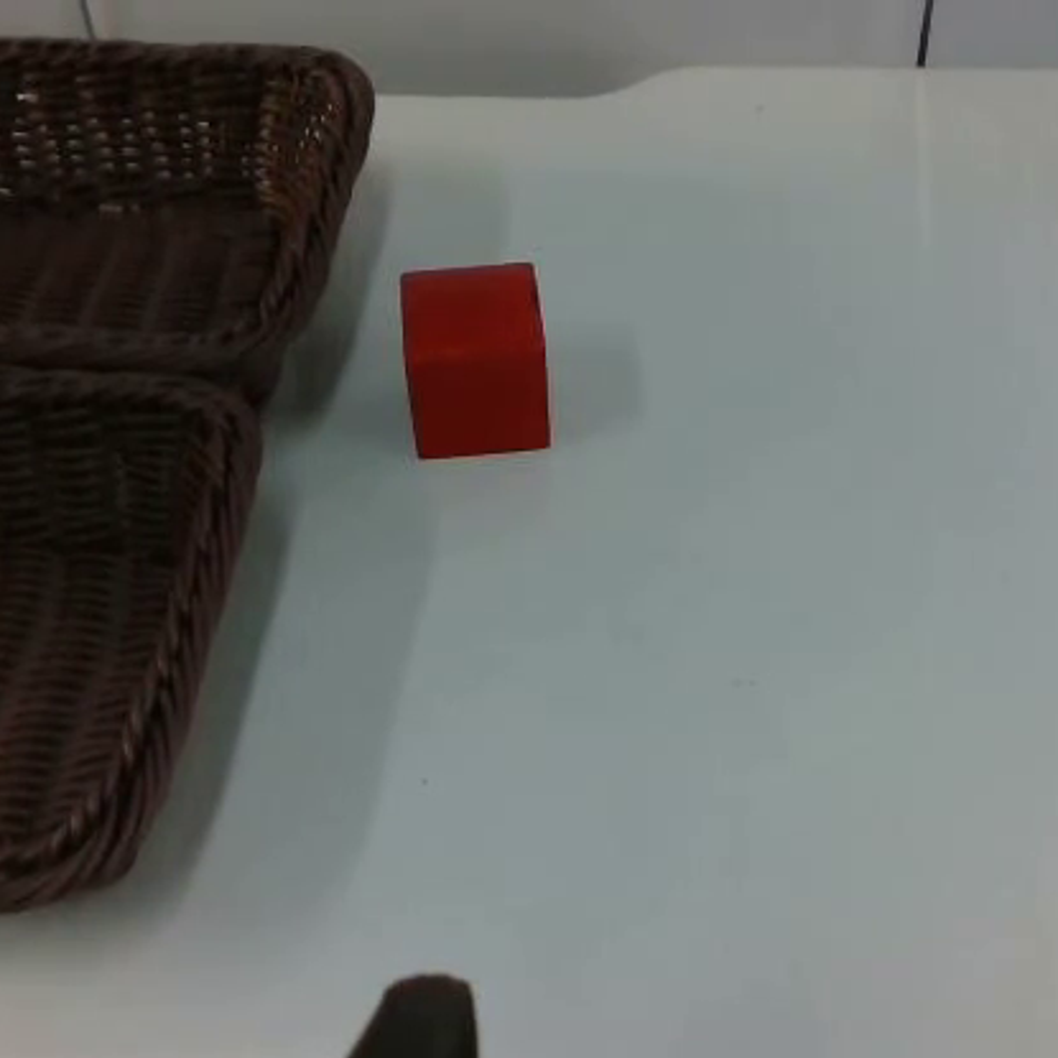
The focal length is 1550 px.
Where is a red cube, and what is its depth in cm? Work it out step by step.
Pixel: (475, 360)
Endpoints: (468, 269), (482, 454)
Size in the image = √((482 − 468)² + (454 − 269)²) = 186 px
Actual size ≈ 6.7 cm
Distance from the camera = focal length × actual size / size in the image = 1550 × 6.7 / 186 = 55.8 cm
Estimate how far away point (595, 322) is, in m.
0.622
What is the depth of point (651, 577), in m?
0.531
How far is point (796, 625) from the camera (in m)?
0.514
